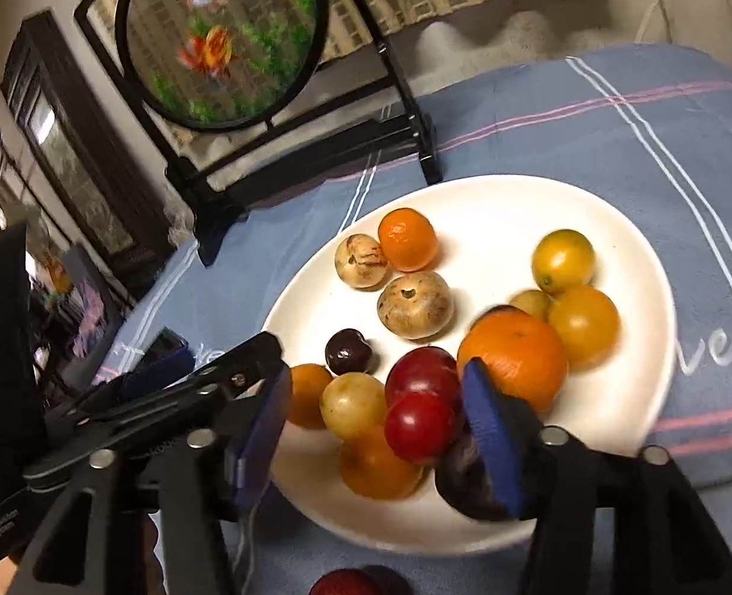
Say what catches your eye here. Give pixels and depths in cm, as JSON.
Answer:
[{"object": "black-framed round goldfish screen", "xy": [222, 22], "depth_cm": 31.2}, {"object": "white plate", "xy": [611, 219], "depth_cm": 17.8}]

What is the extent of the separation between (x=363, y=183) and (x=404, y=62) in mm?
692

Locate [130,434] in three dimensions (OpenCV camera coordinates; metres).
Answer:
(-0.074, 0.044, 0.092)

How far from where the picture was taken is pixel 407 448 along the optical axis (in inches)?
5.38

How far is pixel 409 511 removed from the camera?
15.1cm

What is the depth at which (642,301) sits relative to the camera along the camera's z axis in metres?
0.147

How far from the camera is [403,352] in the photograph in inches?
9.01

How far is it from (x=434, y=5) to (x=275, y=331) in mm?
880

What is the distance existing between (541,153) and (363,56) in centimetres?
77.4

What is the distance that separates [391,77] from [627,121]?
25.0 cm

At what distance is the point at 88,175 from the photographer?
118.6 cm

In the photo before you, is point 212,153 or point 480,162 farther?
point 212,153

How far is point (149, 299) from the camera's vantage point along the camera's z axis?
48.8 cm

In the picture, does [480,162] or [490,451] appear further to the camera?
[480,162]

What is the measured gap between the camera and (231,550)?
184 millimetres

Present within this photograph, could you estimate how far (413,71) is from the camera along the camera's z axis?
0.890 m

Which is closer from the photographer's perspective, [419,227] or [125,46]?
[419,227]

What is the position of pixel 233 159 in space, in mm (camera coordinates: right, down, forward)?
(-182, -185, 450)
